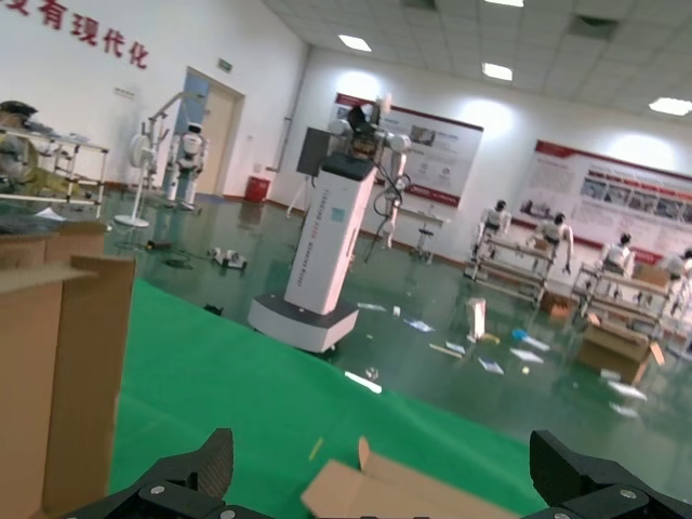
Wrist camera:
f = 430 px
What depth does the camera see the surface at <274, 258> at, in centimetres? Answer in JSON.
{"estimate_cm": 489.7}
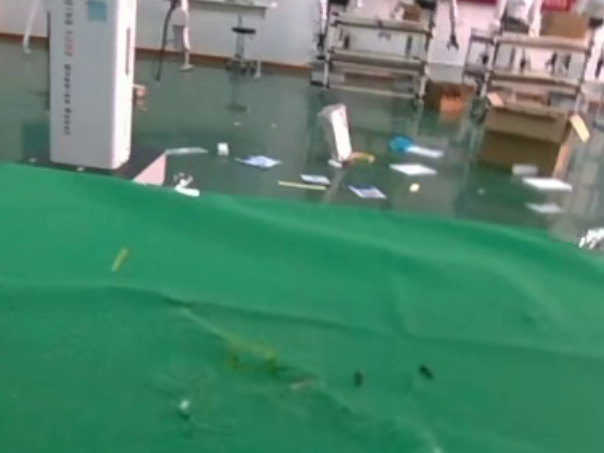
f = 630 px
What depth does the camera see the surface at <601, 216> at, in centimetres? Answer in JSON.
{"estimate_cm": 394.2}
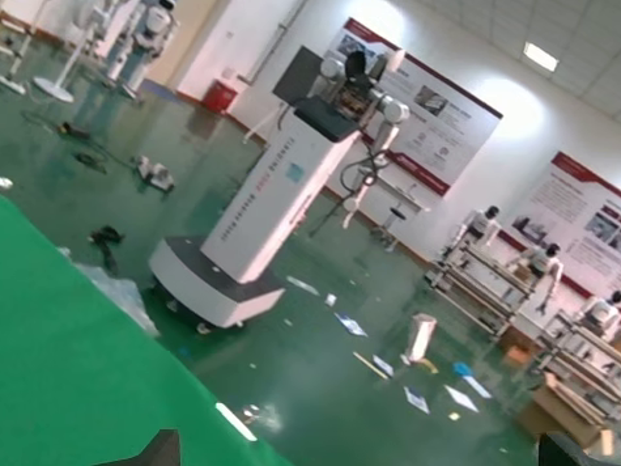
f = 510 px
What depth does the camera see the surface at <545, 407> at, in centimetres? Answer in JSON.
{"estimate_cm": 412.5}
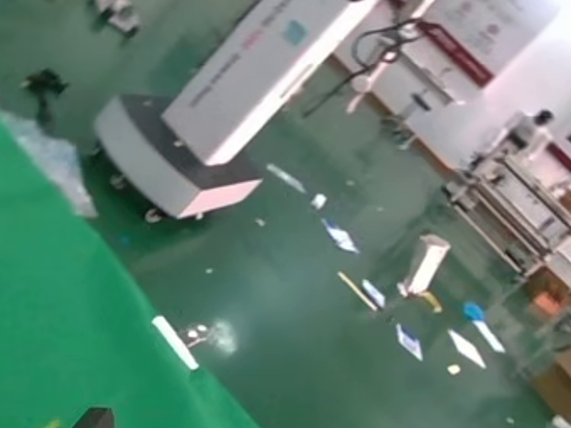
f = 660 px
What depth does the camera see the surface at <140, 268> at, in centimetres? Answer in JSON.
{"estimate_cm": 227.3}
